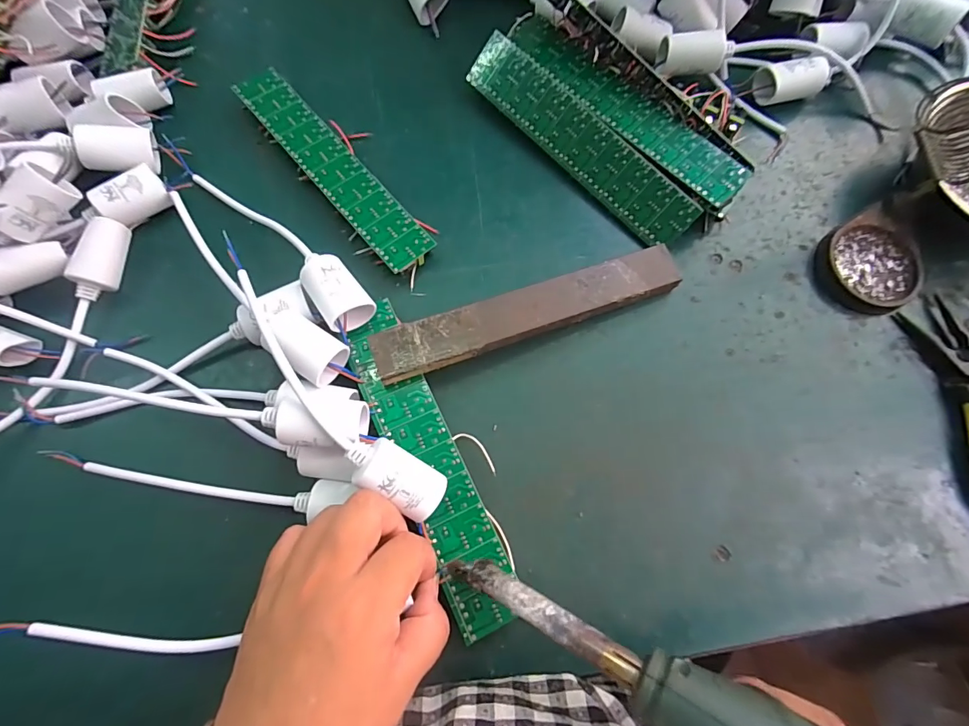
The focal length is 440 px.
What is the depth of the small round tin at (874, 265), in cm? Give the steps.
Edges: (838, 226), (900, 308)
True span ≈ 7.3 cm
Apparent span = √((900 - 838)² + (308 - 226)²) = 103 px
Distance = focal length × true span / apparent span = 440 × 7.3 / 103 = 31.2 cm
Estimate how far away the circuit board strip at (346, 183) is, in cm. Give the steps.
Edges: (251, 77), (421, 264)
True span ≈ 18.4 cm
Apparent span = √((421 - 251)² + (264 - 77)²) = 253 px
Distance = focal length × true span / apparent span = 440 × 18.4 / 253 = 32.0 cm
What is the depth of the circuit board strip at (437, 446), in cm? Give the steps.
Edges: (371, 318), (500, 627)
True span ≈ 19.8 cm
Apparent span = √((500 - 371)² + (627 - 318)²) = 335 px
Distance = focal length × true span / apparent span = 440 × 19.8 / 335 = 26.0 cm
